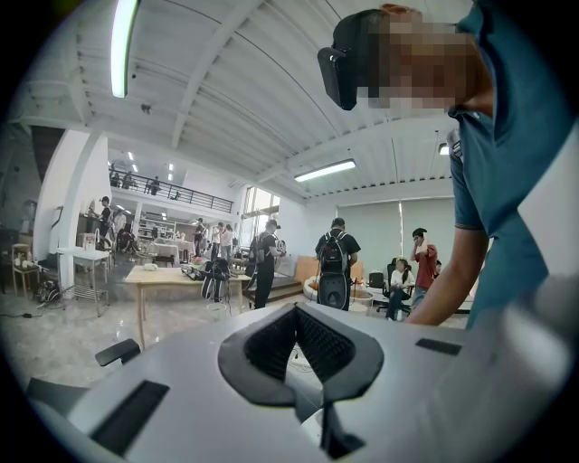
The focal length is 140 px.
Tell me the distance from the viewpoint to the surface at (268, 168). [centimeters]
282.9
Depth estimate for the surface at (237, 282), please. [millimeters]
1619
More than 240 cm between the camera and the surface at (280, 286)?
yep
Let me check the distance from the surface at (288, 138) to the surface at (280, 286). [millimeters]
3230
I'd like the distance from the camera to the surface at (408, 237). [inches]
101.9
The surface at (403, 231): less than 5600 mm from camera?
yep
